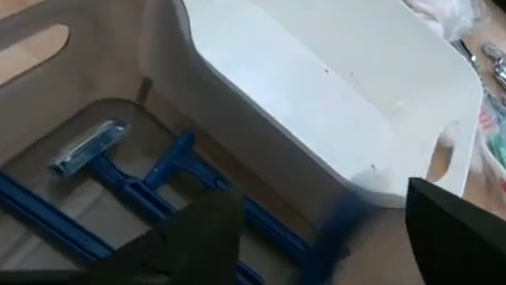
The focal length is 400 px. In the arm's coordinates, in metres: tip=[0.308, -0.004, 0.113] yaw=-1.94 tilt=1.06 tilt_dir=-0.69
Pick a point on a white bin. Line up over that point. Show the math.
White bin: pixel (322, 82)
Spot straight below the gripper: (187, 283)
Error right in the picture ≈ 0.081 m
Error up in the picture ≈ 0.158 m
Picture right, in the arm's axes = (cos(yaw), sin(yaw)) = (cos(-1.94), sin(-1.94)) = (-0.361, -0.933)
Picture up, in the arm's axes = (-sin(yaw), cos(yaw)) = (0.933, -0.361)
Move = error right · picture right + error up · picture up = 0.081 · (-0.361, -0.933) + 0.158 · (0.933, -0.361) = (0.118, -0.133) m
Goal = tip + move = (0.308, -0.004) + (0.118, -0.133) = (0.426, -0.137) m
Length of the move = √(0.118² + (-0.133)²) = 0.178 m
Lined up before moving (within 0.02 m)? 0.178 ≥ 0.02, so no
